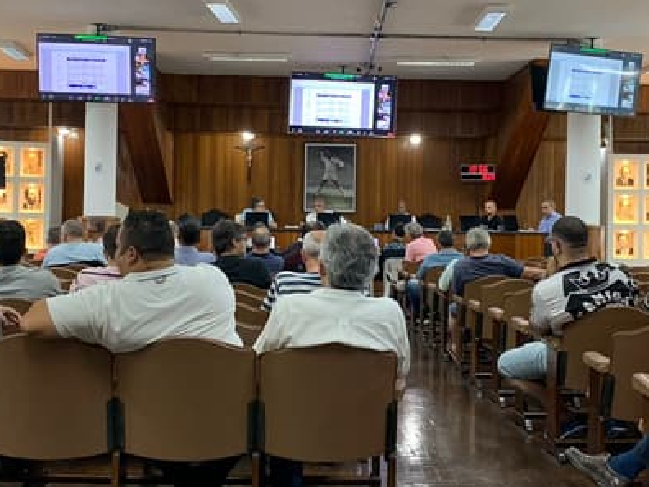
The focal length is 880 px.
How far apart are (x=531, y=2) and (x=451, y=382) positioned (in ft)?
19.3

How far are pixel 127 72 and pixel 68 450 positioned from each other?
794cm

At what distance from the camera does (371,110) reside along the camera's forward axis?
1331cm

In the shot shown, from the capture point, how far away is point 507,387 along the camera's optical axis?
21.4 ft

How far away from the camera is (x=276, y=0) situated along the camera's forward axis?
11.2 m

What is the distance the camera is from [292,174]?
18.6m

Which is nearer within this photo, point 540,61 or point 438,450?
point 438,450

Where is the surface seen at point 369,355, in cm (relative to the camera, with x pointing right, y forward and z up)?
(17, 332, -42)

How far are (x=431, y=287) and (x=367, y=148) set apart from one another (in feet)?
32.2

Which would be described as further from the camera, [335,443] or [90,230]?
[90,230]

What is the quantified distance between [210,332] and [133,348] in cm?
33

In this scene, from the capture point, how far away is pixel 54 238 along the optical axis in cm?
975

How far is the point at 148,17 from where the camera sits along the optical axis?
40.1 feet

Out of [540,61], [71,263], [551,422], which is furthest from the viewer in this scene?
[540,61]

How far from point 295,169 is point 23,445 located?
1544cm

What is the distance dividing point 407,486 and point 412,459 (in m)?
0.47

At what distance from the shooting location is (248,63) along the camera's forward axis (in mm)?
16028

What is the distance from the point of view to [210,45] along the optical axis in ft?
46.6

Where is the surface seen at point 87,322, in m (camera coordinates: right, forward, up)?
(-0.88, 3.30, -0.29)

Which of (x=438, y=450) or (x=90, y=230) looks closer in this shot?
(x=438, y=450)

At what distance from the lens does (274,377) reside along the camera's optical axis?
10.9 feet

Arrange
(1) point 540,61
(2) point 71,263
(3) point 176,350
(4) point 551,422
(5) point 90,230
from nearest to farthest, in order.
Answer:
(3) point 176,350
(4) point 551,422
(2) point 71,263
(5) point 90,230
(1) point 540,61

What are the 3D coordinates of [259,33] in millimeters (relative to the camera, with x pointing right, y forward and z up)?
(-975, 13199, 3187)
